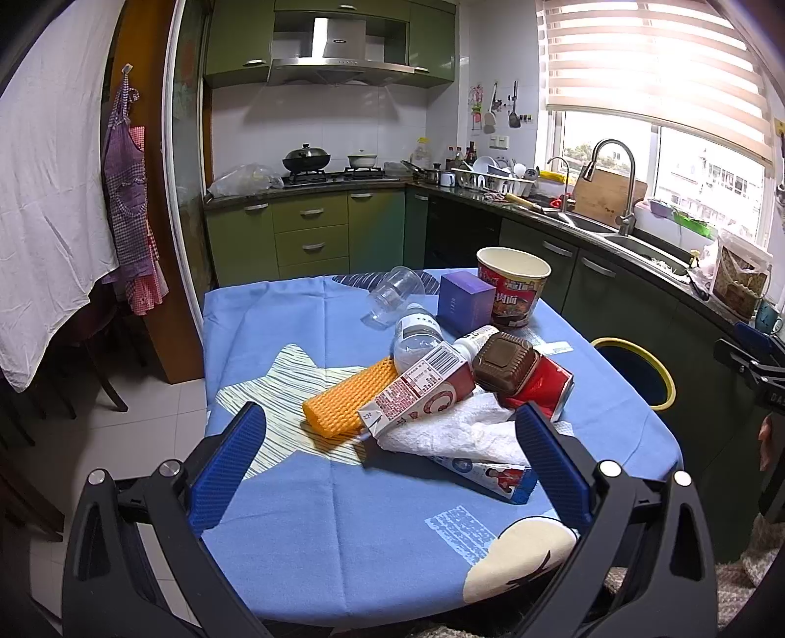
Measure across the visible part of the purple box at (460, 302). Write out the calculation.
Physical span ≈ 9.2 cm
Opposite edges: (438, 301), (492, 305)
Apparent span = √((492 − 438)² + (305 − 301)²) = 54 px
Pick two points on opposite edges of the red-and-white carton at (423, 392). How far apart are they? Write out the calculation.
Physical span ≈ 11.8 cm
Opposite edges: (371, 434), (466, 358)
Apparent span = √((466 − 371)² + (434 − 358)²) = 122 px
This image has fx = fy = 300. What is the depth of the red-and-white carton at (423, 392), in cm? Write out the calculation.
Depth = focal length × physical span / apparent span = 300 × 11.8 / 122 = 29.0 cm
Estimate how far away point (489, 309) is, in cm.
47.2
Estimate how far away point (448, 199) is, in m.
1.49
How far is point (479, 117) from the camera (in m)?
1.74
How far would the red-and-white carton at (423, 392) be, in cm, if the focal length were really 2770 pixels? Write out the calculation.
Depth = focal length × physical span / apparent span = 2770 × 11.8 / 122 = 267.9 cm
